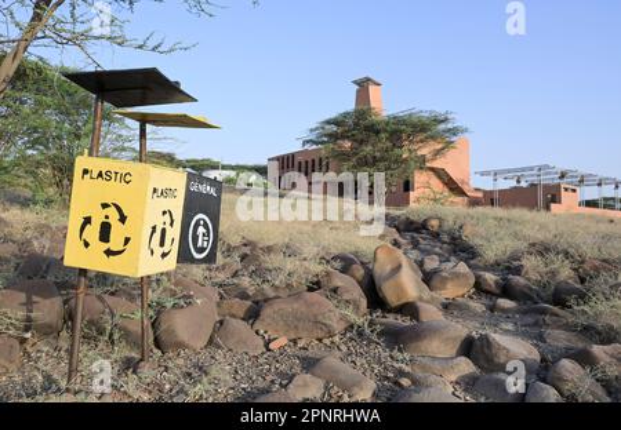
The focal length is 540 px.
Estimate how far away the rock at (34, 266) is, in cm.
464.8
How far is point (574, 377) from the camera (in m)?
3.244
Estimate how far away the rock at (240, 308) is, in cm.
442.2
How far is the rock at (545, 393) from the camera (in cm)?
309.6
